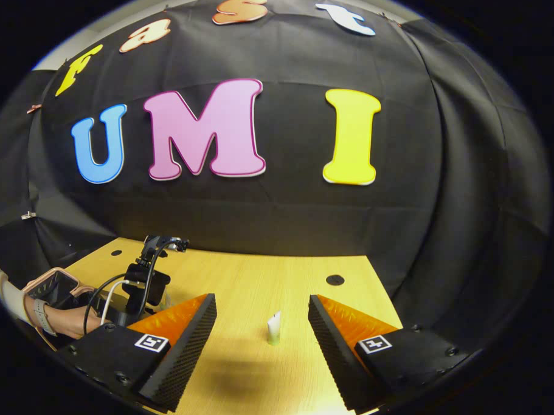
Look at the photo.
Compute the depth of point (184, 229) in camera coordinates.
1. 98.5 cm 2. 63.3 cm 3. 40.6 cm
2
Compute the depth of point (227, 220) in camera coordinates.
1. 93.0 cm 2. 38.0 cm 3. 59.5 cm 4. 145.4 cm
3
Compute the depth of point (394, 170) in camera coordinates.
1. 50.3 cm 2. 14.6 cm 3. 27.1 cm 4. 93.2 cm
1
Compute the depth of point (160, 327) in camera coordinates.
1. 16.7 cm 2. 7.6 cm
2
